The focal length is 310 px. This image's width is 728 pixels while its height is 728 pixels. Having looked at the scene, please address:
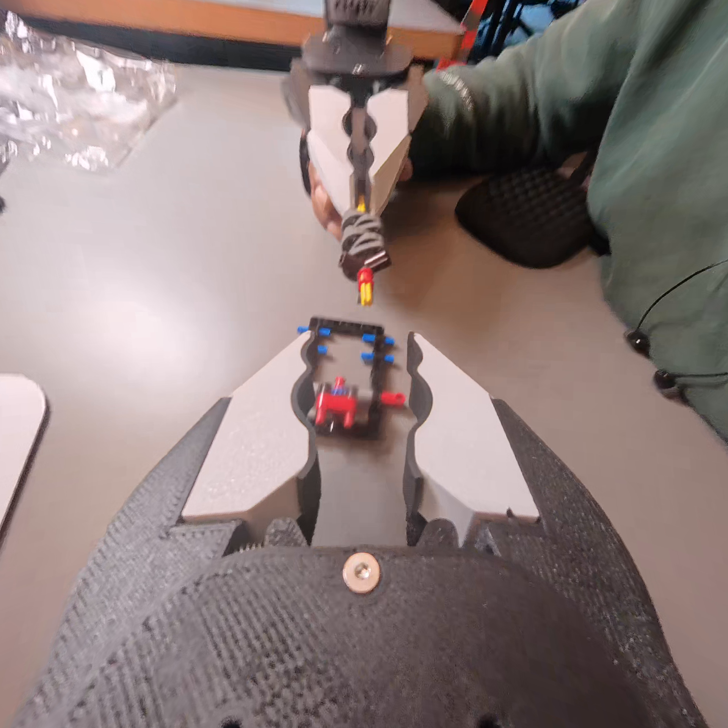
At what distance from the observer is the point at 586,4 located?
11.89 inches

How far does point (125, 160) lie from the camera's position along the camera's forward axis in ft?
1.022

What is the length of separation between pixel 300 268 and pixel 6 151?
0.305m

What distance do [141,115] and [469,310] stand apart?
1.365ft

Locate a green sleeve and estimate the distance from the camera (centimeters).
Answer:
(590, 118), 32.8 centimeters

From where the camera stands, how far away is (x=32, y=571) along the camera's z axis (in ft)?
0.461

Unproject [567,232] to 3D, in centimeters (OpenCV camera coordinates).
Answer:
(20.6, -13.3, 30.9)

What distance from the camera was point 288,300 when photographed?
24.4 cm

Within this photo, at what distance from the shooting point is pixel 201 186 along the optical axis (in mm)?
306

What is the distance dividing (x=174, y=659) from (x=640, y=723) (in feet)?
0.194

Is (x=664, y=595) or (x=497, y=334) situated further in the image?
(x=497, y=334)

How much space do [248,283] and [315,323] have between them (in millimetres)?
69

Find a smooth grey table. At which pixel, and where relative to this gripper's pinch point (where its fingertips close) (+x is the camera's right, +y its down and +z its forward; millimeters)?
(138, 244), offset (-189, -85, 102)

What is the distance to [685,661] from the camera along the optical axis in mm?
153

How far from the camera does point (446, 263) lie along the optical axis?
0.292m

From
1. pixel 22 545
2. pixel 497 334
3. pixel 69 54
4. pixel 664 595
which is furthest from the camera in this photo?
pixel 69 54

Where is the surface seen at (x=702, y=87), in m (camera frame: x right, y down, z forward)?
(0.249, -0.203, 0.224)

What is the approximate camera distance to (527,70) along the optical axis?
0.336 metres

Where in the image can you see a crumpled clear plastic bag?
[71,106]

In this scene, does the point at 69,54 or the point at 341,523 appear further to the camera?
the point at 69,54
